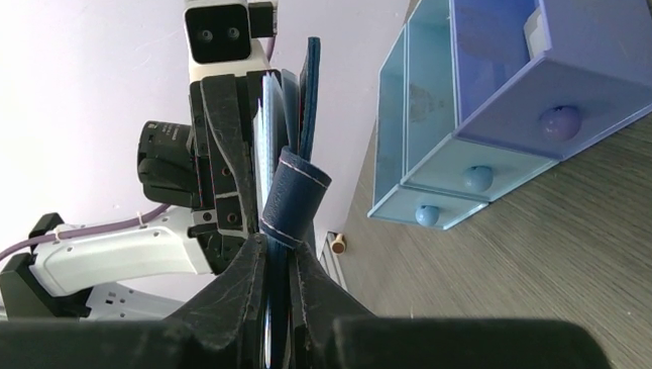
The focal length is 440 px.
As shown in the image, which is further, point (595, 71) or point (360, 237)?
point (360, 237)

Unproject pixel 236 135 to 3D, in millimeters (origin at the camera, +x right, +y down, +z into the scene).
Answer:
(-53, -29, 256)

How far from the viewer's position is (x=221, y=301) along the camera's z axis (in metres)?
0.084

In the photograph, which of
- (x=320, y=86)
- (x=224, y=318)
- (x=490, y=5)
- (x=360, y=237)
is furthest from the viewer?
(x=320, y=86)

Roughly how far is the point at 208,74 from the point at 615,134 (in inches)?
9.82

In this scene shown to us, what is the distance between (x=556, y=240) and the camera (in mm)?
281

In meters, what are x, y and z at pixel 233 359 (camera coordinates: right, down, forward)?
(-0.010, 0.019, 0.046)

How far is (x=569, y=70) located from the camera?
21.3cm

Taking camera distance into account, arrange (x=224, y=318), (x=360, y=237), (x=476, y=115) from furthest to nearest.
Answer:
(x=360, y=237), (x=476, y=115), (x=224, y=318)

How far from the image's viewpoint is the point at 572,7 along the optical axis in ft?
0.738

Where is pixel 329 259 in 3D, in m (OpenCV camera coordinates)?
(0.004, 0.138, 0.805)

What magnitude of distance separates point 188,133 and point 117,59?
0.423 meters

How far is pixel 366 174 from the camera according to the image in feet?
2.274

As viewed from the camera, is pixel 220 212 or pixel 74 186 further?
pixel 74 186

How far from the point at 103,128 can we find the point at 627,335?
742mm

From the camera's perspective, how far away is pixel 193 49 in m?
0.290

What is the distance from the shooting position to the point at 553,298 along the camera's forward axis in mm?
273

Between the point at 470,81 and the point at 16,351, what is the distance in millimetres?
292

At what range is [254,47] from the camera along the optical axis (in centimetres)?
30.8

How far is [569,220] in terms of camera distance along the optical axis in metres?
0.273

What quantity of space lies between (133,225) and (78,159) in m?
0.408

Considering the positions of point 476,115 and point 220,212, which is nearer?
point 476,115

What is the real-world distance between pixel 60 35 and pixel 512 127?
2.261 ft
